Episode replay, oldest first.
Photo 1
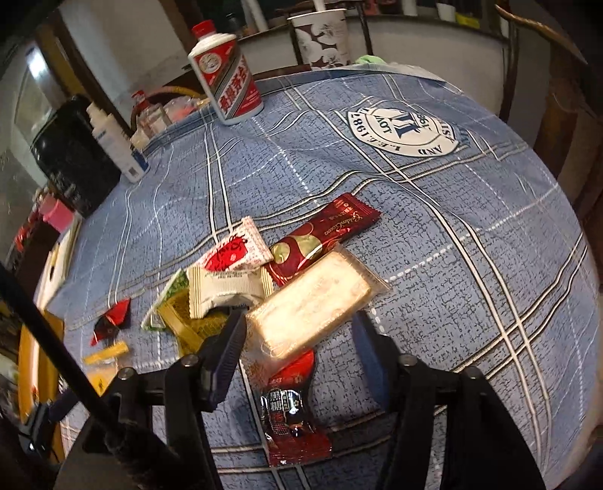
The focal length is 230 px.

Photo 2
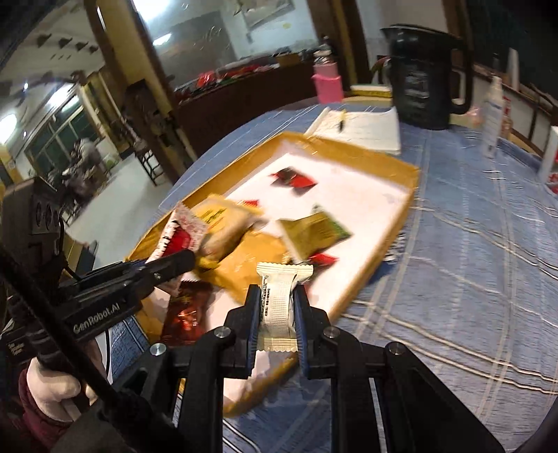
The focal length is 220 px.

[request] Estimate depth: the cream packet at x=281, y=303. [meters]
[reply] 0.110
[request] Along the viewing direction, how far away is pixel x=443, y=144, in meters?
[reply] 0.284
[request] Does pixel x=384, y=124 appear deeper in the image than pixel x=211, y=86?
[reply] No.
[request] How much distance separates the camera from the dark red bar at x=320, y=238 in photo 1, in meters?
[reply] 0.145
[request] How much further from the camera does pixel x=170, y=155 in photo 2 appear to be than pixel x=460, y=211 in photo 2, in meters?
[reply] 1.028
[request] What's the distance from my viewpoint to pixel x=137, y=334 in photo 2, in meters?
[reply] 0.193
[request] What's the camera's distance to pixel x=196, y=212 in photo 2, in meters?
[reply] 0.218
